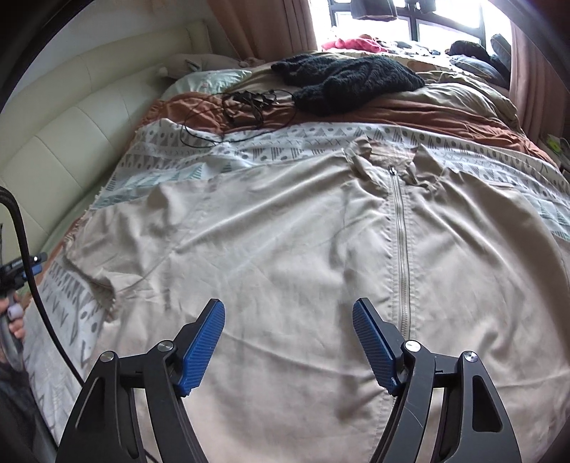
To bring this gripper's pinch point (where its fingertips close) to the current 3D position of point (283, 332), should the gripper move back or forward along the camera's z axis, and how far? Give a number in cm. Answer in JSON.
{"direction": "forward", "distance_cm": 6.1}

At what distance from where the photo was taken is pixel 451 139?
0.369m

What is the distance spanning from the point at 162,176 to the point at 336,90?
0.514m

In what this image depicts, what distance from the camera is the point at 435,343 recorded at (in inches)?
5.90

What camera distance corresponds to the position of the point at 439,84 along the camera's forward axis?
0.538 m

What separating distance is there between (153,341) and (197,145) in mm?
525

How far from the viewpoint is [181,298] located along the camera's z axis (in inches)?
8.88

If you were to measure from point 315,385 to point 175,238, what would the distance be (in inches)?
10.42

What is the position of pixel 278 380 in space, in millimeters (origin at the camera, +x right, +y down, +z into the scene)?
(-8, 117, 159)

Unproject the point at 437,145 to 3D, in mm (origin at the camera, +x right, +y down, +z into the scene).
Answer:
(343, -225, 377)

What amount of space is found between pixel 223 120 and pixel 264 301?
0.630 meters

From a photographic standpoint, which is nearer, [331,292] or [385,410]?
[385,410]

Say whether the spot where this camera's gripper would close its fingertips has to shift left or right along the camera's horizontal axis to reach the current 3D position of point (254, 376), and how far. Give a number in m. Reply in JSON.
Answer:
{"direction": "left", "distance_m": 0.031}

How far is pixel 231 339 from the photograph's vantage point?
0.189 metres

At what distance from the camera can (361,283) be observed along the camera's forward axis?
0.208 m

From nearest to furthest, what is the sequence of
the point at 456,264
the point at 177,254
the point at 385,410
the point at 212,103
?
1. the point at 385,410
2. the point at 456,264
3. the point at 177,254
4. the point at 212,103

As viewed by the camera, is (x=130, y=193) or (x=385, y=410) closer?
(x=385, y=410)

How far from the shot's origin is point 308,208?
0.980 ft

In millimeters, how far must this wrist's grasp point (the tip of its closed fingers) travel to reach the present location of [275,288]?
96

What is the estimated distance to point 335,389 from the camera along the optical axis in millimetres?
147

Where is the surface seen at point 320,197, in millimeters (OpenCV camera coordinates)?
(47, -67, 309)

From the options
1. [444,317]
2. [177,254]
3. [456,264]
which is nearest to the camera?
[444,317]

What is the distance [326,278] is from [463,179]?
0.303 m

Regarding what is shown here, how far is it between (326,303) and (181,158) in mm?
554

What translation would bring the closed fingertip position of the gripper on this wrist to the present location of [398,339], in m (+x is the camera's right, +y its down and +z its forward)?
(0.043, 0.002, -0.055)

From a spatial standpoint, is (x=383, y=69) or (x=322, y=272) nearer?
(x=322, y=272)

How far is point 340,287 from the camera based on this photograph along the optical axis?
0.212 metres
